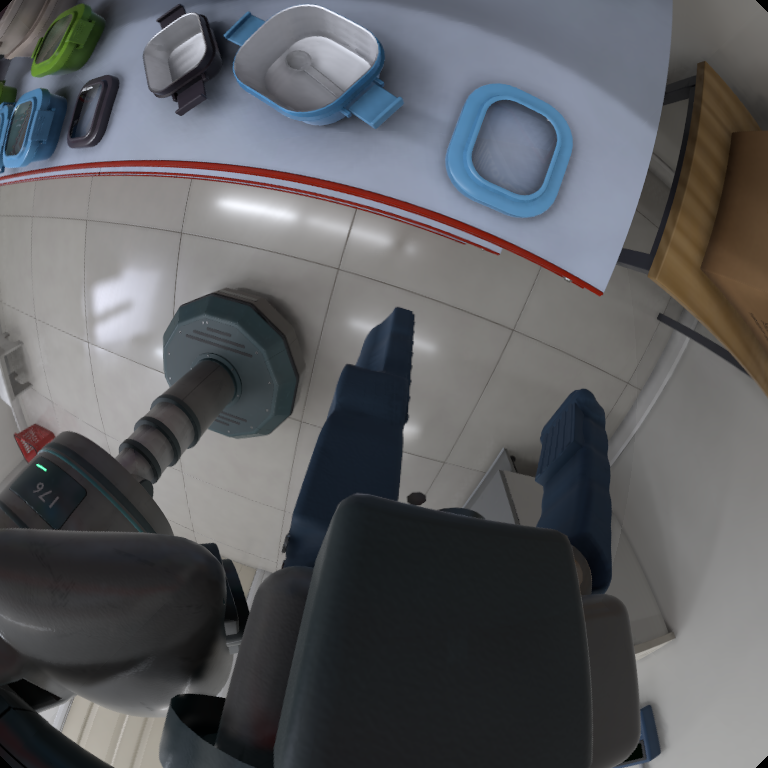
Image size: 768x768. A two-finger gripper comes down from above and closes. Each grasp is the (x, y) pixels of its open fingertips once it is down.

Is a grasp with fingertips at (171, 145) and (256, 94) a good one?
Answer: No

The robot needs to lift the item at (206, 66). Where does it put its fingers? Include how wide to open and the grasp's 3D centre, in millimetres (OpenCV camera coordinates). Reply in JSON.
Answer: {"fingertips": [[159, 105], [229, 25]], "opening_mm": 89, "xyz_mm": [-155, -259, 133]}

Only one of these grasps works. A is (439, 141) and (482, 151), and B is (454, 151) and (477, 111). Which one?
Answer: A

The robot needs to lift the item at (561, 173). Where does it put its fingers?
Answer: [[440, 121], [491, 140]]

